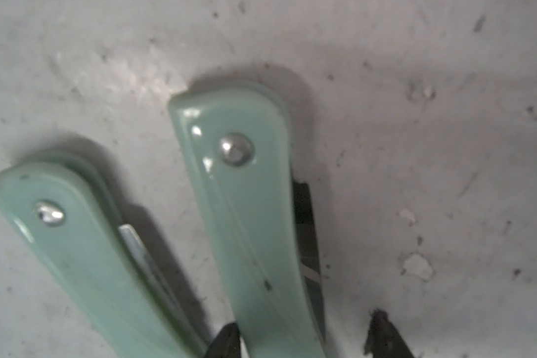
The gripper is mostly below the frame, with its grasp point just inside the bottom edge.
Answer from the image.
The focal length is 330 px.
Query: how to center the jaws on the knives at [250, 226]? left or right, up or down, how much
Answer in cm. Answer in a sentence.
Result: Centering the claw on the knives at [250, 226] means moving it 1.3 cm left and 4.2 cm up.
